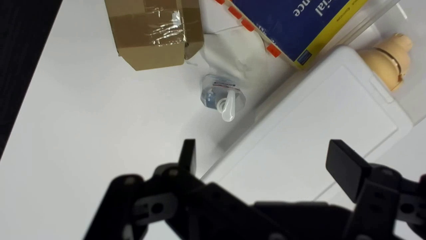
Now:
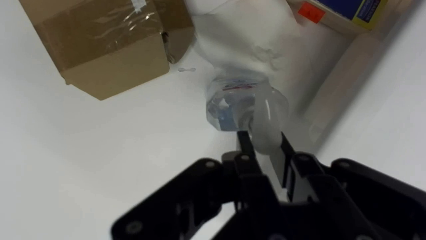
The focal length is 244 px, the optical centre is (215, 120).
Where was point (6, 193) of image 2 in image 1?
[48, 115]
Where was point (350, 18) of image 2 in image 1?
[293, 60]
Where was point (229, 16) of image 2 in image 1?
[226, 38]
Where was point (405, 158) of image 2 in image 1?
[299, 143]
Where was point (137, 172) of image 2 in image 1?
[142, 122]
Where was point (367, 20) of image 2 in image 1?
[302, 64]
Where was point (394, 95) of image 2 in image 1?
[299, 108]
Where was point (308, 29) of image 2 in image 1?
[271, 58]
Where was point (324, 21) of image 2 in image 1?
[281, 57]
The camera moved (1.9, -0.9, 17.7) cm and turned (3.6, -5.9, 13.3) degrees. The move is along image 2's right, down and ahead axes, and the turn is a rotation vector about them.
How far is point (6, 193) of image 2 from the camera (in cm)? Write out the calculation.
In image 1: (48, 115)
Lens distortion: small
With the camera's turn undone = (48, 115) rotated by (-3.6, 5.9, -13.3) degrees = (86, 164)
Shift in x = 86 - 6 = 80 px
Pixels from centre = 86 - 215 = -129 px
Depth = (focal length * move right - pixels from centre * move ahead) / shift = (244 * 1.9 - (-129) * 17.7) / 80 = (463.6 - (-2283.3)) / 80 = 2746.9 / 80 = 34.3 cm
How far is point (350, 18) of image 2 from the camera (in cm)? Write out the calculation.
In image 1: (293, 60)
Lens distortion: small
With the camera's turn undone = (293, 60) rotated by (-3.6, 5.9, -13.3) degrees = (305, 55)
Shift in x = 305 - 350 = -45 px
Pixels from centre = 305 - 215 = 90 px
Depth = (focal length * move right - pixels from centre * move ahead) / shift = (244 * 1.9 - 90 * 17.7) / (-45) = (463.6 - 1593) / (-45) = -1129.4 / (-45) = 25.1 cm
